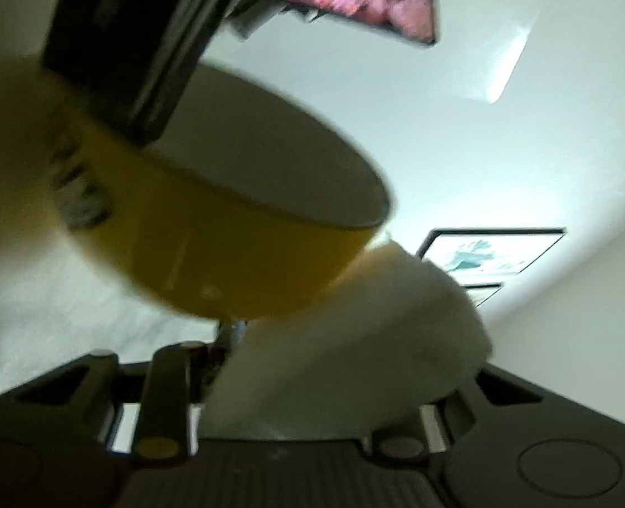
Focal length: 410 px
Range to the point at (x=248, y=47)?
That's 90cm.
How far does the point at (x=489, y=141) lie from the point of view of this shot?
It's roughly 124cm from the lens.
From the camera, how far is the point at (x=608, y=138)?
Close to 119cm.
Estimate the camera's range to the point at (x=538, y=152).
Its depth is about 128cm.
